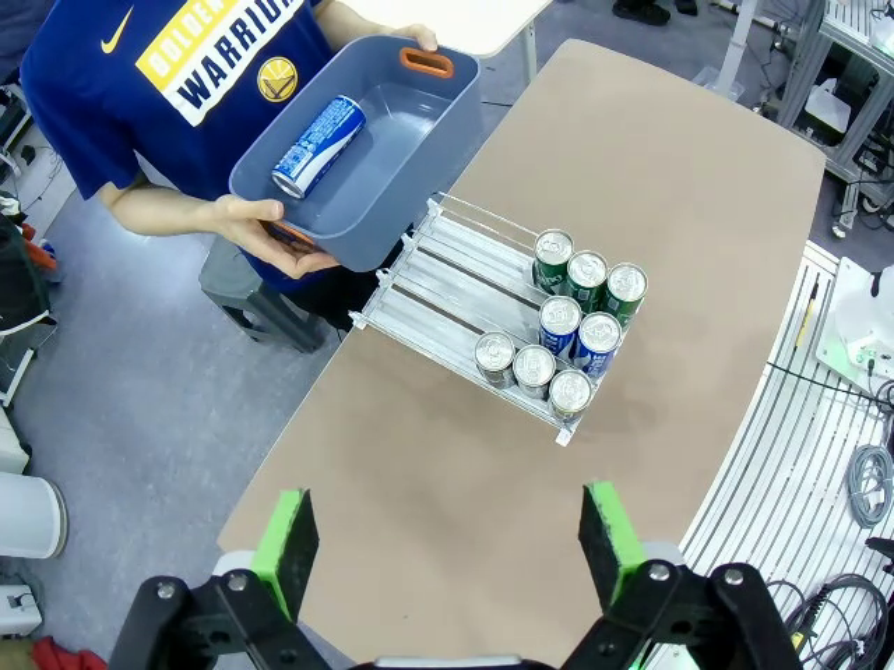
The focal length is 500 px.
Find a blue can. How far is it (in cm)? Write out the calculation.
Position in the image: (597, 345)
Edge pixels: (578, 336), (615, 352)
Apparent size = sqrt((615 - 578)^2 + (352 - 336)^2) = 40 px
Actual size: about 4.9 cm
Depth = focal length * actual size / apparent size = 500 * 4.9 / 40 = 61.2 cm
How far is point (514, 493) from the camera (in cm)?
68.1
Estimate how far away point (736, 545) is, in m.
0.710
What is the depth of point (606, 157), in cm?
81.5
